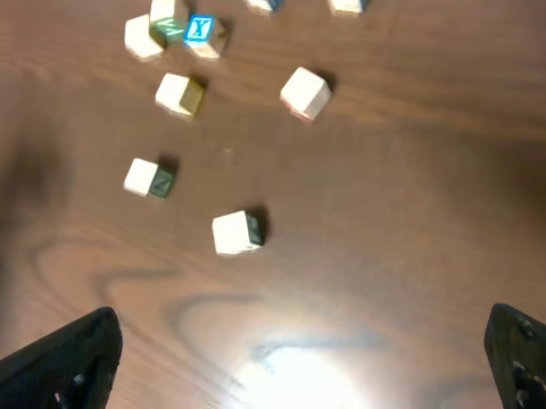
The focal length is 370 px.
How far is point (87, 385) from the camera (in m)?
0.084
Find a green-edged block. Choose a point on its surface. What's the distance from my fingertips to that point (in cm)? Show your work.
Where the fingertips would meet: pixel (295, 338), depth ≈ 9.5 cm
Green-edged block: pixel (164, 180), depth ≈ 37.2 cm
Ahead = object depth − fingertip depth = 37.2 − 9.5 = 27.7 cm
Right of the fingertips ≈ -13.2 cm
Down from the fingertips ≈ -5.8 cm
Distance = √(ahead² + right² + down²) = √(27.7² + (-13.2)² + (-5.8)²) = 31.2 cm
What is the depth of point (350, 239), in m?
0.315
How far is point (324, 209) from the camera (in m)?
0.327
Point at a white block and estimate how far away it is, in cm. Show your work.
Location: (143, 169)
Opposite edges: (134, 192), (146, 161)
Span in pixels = √((146 − 134)² + (192 − 161)²) = 33 px
Real span ≈ 3.2 cm
Distance = focal length × real span ÷ span in pixels = 370 × 3.2 ÷ 33 = 35.9 cm
